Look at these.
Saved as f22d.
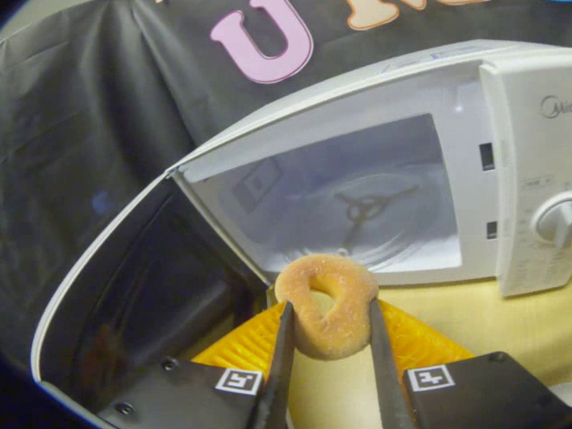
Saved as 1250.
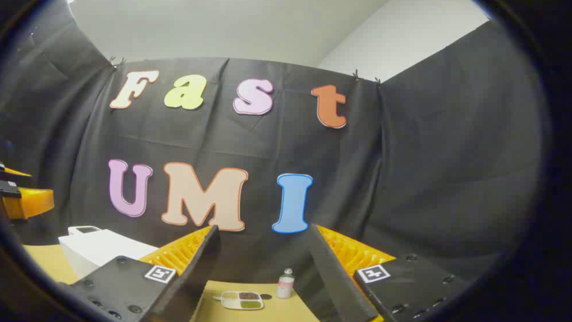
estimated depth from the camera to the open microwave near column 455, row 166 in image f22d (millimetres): 151
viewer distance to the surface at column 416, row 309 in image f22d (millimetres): 245
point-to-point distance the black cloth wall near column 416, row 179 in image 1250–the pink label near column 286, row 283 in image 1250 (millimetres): 733
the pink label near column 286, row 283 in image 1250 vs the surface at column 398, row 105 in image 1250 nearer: pink label near column 286, row 283 in image 1250
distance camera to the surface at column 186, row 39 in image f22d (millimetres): 523
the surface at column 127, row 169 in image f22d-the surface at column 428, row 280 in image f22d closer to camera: surface at column 428, row 280 in image f22d
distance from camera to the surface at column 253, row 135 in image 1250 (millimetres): 843
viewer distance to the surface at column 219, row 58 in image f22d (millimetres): 555
